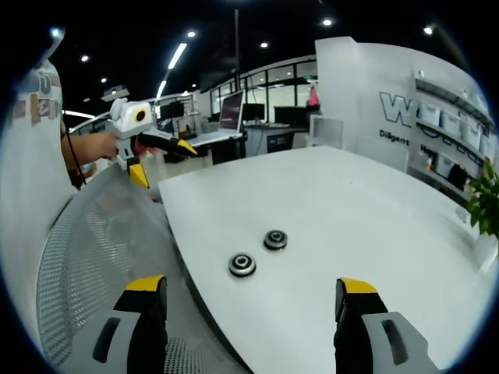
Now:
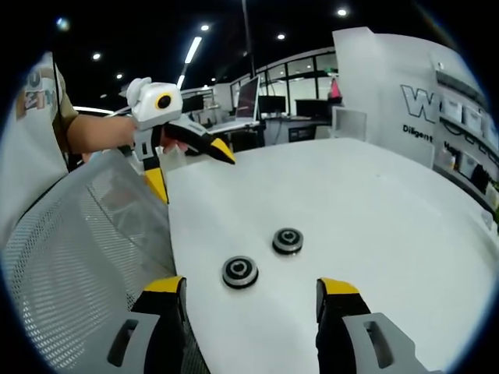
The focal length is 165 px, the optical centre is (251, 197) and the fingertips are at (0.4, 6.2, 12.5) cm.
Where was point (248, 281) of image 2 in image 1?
[249, 271]
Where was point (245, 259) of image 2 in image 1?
[246, 255]
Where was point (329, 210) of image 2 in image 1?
[308, 214]
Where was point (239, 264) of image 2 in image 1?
[242, 258]
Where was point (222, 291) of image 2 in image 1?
[229, 279]
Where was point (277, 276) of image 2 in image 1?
[270, 266]
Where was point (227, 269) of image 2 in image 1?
[233, 262]
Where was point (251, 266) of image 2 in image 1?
[251, 259]
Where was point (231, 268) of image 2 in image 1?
[236, 261]
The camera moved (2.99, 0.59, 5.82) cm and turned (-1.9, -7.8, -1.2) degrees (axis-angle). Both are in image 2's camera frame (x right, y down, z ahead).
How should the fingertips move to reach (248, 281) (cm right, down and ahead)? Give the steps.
Same point in image 1: (249, 271)
Lens distortion: small
Corrected for the turn = (249, 271) rotated by (1.9, 7.8, 1.2) degrees = (270, 265)
Parallax in x = 270 − 248 = 22 px
Pixels from centre = 270 − 251 = 19 px
Depth = (focal length × move right − pixels from centre × move ahead) / parallax = (165 × 2.99 − 19 × 5.82) / 22 = (493.35 − 110.58) / 22 = 382.77 / 22 = 17.4 cm
Right of the camera ≈ -0.3 cm
Down from the camera ≈ 9.8 cm
Offset = (right, down, depth) − fingertips = (-0.3, 9.8, 17.4) − (0.4, 6.2, 12.5) = (-0.7, 3.6, 4.9) cm
Would the fingertips close on that exact spot? no
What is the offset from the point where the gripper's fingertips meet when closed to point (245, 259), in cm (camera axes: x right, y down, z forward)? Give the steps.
Same point in image 1: (246, 255)
Lens distortion: small
Corrected for the turn = (246, 255) rotated by (1.9, 7.8, 1.2) degrees = (267, 249)
Parallax in x = 267 − 245 = 22 px
Pixels from centre = 267 − 251 = 16 px
Depth = (focal length × move right − pixels from centre × move ahead) / parallax = (165 × 2.99 − 16 × 5.82) / 22 = (493.35 − 93.12) / 22 = 400.23 / 22 = 18.2 cm
Right of the camera ≈ -0.6 cm
Down from the camera ≈ 7.2 cm
Offset = (right, down, depth) − fingertips = (-0.6, 7.2, 18.2) − (0.4, 6.2, 12.5) = (-1.0, 1.0, 5.7) cm
Would the fingertips close on that exact spot? no
